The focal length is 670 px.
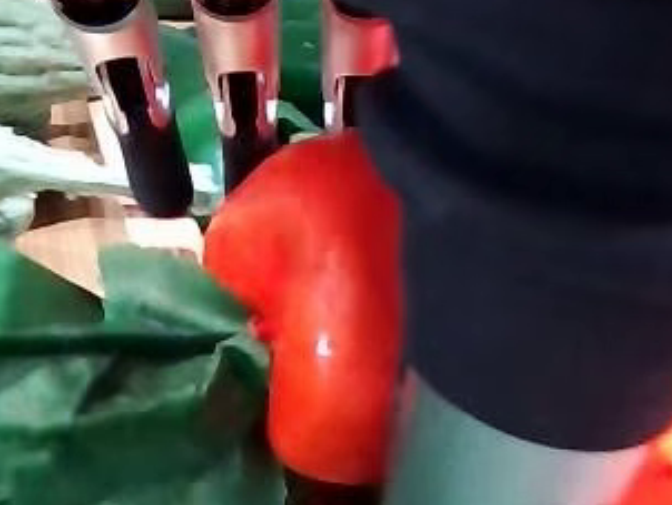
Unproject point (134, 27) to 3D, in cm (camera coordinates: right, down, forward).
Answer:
(-3.7, -4.1, 12.8)

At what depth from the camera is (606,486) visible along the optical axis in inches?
3.08

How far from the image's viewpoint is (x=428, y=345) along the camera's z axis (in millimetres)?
78

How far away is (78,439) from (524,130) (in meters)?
0.088

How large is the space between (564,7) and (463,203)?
0.060 feet

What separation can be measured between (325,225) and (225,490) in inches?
1.97

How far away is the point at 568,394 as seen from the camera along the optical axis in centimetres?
7.1

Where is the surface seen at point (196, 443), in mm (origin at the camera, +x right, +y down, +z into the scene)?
(-25, 34, 115)

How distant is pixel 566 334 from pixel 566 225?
0.012 metres

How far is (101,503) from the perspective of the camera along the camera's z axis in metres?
0.108

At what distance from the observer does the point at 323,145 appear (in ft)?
0.375

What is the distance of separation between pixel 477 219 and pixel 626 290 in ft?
0.049

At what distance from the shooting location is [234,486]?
116mm

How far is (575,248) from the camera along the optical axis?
0.061 metres

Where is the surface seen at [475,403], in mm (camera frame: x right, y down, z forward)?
(16, 17, 76)

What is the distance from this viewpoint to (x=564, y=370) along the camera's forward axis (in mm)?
70

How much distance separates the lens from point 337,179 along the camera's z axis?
11.0cm
